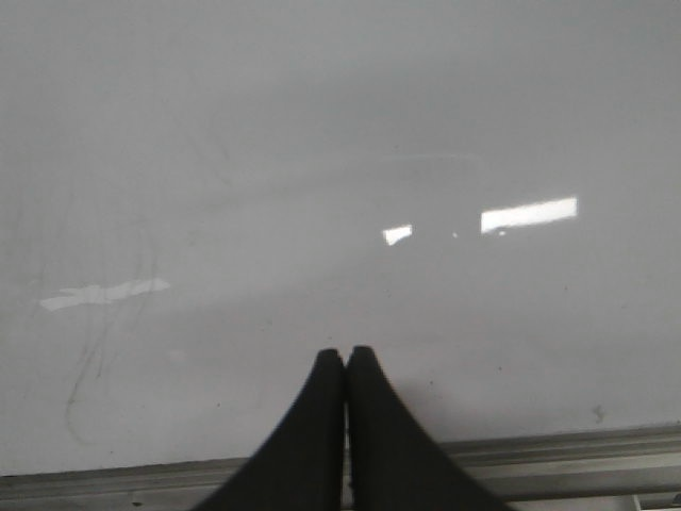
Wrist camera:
> Guess how far the point at 634,86 is from the lens. (Unit: metres)
Approximately 0.155 m.
> What is the true 3D distance from the point at 508,83 to the point at 116,195 (metres)?
approx 0.138 m
> Give me the depth of the point at 437,55. (Unit: metres)
0.163 m from the camera.
> Given the point at 116,195 and the point at 508,83, return the one farther from the camera.
The point at 116,195 is the farther one.
> distance from camera to the point at 455,188 (metres)?
Approximately 0.167 m.
